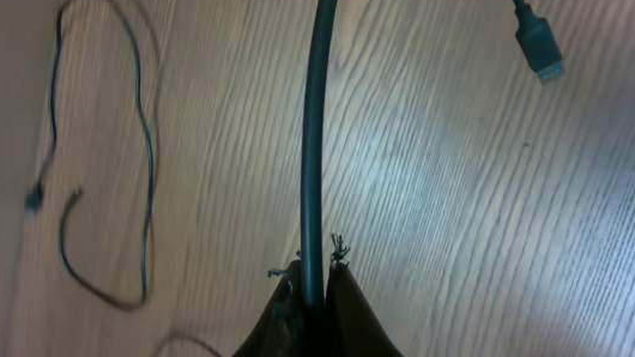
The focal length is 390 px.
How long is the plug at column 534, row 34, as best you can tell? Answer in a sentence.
It measures roughly 7.0cm.

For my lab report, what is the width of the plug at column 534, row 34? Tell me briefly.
Probably around 2.7cm.

